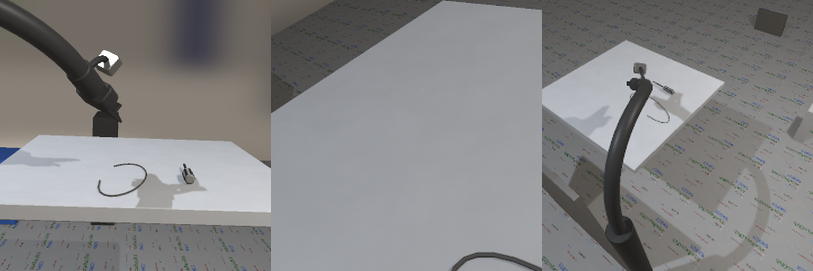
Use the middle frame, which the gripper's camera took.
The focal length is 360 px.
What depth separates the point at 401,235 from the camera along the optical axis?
0.300 meters

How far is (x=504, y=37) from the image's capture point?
485mm

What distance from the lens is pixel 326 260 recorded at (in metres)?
0.310

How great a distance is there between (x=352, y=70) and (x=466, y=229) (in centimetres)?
36.7

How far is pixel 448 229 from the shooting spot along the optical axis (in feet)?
0.943

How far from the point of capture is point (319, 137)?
0.459m

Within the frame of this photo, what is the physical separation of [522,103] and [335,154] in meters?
0.216

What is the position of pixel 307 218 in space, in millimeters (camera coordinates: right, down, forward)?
(-96, 80, 357)

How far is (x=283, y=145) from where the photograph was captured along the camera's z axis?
0.477 m

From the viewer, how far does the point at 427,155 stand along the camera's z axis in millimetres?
361

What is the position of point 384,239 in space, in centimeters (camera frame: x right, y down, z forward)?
(-1.8, 8.6, 30.4)

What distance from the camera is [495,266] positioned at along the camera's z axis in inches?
9.90

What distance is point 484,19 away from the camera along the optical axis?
550 mm

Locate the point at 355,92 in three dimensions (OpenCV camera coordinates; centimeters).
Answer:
(-7.3, -6.3, 51.7)
